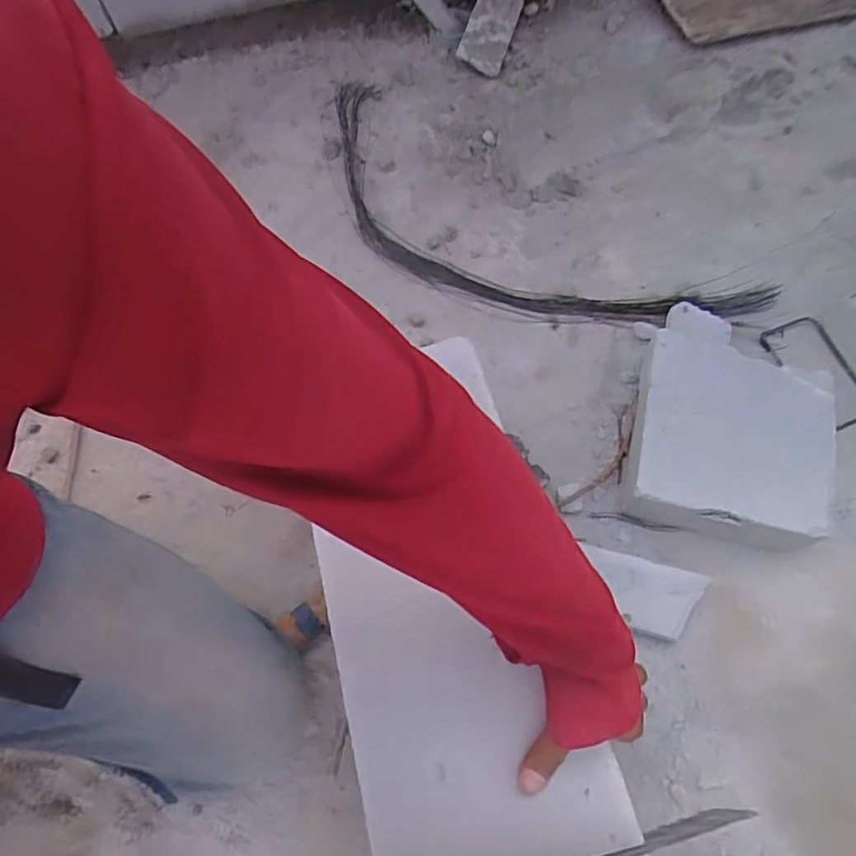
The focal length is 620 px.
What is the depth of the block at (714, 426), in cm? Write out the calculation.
Edge pixels: (635, 420), (834, 468)
Actual span ~ 23.4 cm
Apparent span = sqrt((834 - 635)**2 + (468 - 420)**2) = 205 px
Distance = focal length * actual span / apparent span = 620 * 23.4 / 205 = 70.8 cm
